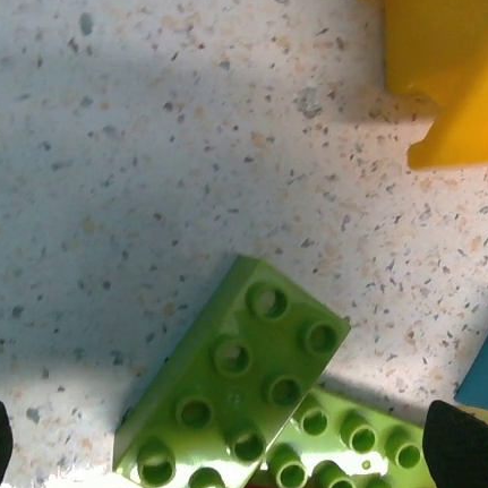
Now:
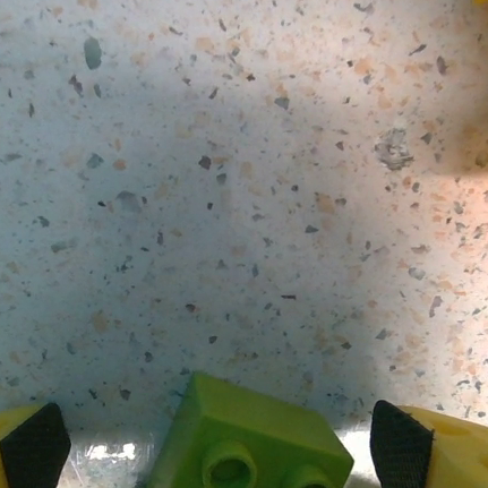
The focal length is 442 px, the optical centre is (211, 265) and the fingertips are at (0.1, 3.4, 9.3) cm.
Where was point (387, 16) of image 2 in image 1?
[299, 7]
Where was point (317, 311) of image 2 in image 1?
[255, 223]
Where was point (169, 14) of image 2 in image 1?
out of view
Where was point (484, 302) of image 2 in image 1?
[382, 221]
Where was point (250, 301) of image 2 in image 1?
[204, 213]
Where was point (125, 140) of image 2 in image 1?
[109, 88]
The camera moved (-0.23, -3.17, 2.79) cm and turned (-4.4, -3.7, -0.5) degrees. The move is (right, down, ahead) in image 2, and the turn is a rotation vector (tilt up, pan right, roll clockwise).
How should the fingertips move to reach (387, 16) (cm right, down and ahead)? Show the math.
Same point in image 1: (299, 7)
Lens distortion: small
Corrected for the turn = (299, 7) rotated by (4.4, 3.7, 0.5) degrees = (337, -44)
Disparity in y = -44 - 16 = -60 px
Pixels from centre = -44 - 265 = -309 px
Depth = (focal length · move down - pixels from centre · move ahead) / disparity = (442 · (-3.17) - (-309) · 2.79) / (-60) = (-1401.14 - (-862.11)) / (-60) = -539.03 / (-60) = 9.0 cm
Right of the camera = (x - centre x) · depth / focal length = (387 - 211) · 9.0 / 442 = 3.6 cm
Down from the camera = (y - centre y) · depth / focal length = (16 - 265) · 9.0 / 442 = -5.1 cm
From the fingertips = (right, down, depth) - fingertips = (3.6, -5.1, 9.0) - (0.1, 3.4, 9.3) = (3.5, -8.5, -0.3) cm
Would closing now pinch that exact spot? no
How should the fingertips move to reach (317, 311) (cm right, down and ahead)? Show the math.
Same point in image 1: (255, 223)
Lens distortion: small
Corrected for the turn = (255, 223) rotated by (4.4, 3.7, 0.5) degrees = (285, 188)
Disparity in y = 188 - 311 = -123 px
Pixels from centre = 188 - 265 = -77 px
Depth = (focal length · move down - pixels from centre · move ahead) / disparity = (442 · (-3.17) - (-77) · 2.79) / (-123) = (-1401.14 - (-214.83)) / (-123) = -1186.31 / (-123) = 9.6 cm
Right of the camera = (x - centre x) · depth / focal length = (317 - 211) · 9.6 / 442 = 2.3 cm
Down from the camera = (y - centre y) · depth / focal length = (311 - 265) · 9.6 / 442 = 1.0 cm
From the fingertips = (right, down, depth) - fingertips = (2.3, 1.0, 9.6) - (0.1, 3.4, 9.3) = (2.2, -2.4, 0.3) cm
Would closing now pinch that exact spot? no
